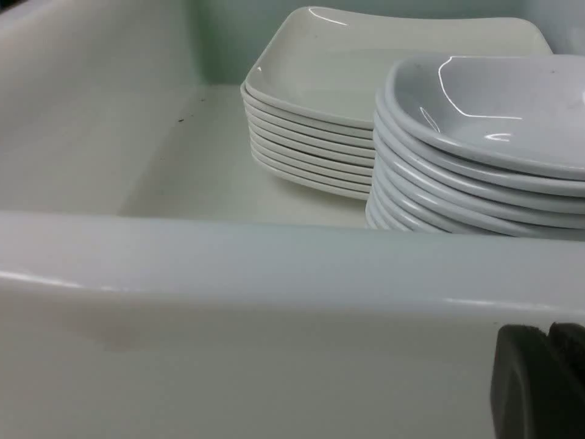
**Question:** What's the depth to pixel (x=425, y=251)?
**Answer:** About 5 in.

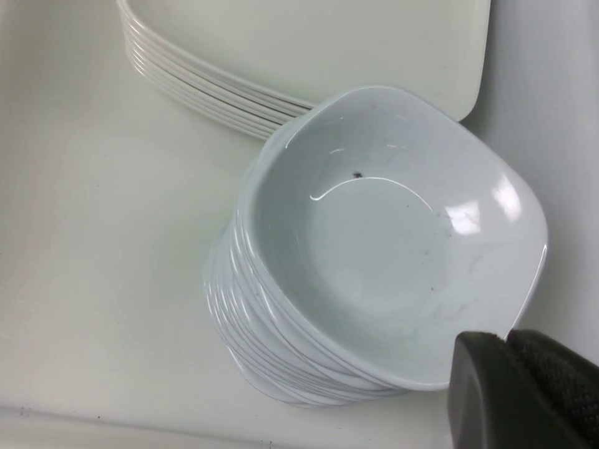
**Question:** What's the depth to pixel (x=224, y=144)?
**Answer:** About 16 in.

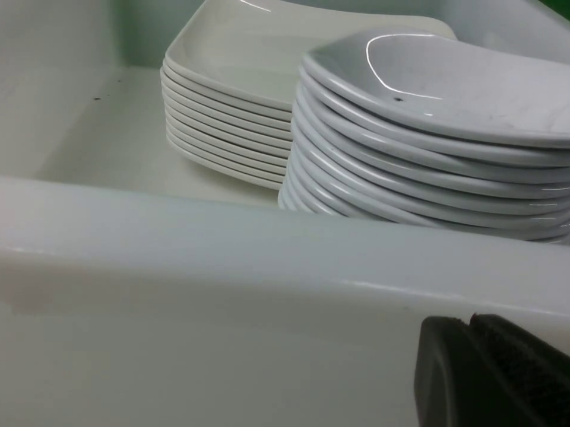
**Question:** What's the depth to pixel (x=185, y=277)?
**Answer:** About 5 in.

